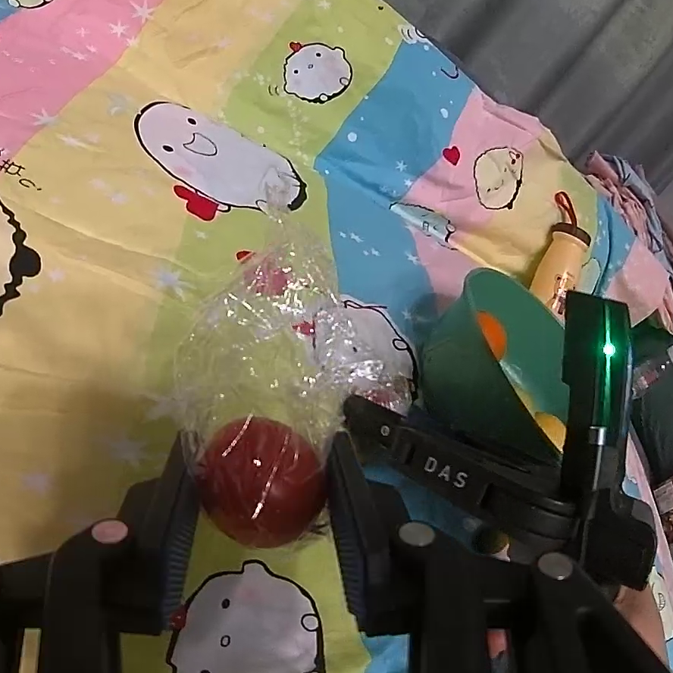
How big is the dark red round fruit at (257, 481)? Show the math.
Physical span: about 3.1 cm
Edge pixels: (205, 443), (313, 522)
Apparent span = sqrt((313 - 205)^2 + (522 - 443)^2) = 134 px
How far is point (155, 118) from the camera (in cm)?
36.7
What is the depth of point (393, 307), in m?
0.379
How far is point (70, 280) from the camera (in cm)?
22.2
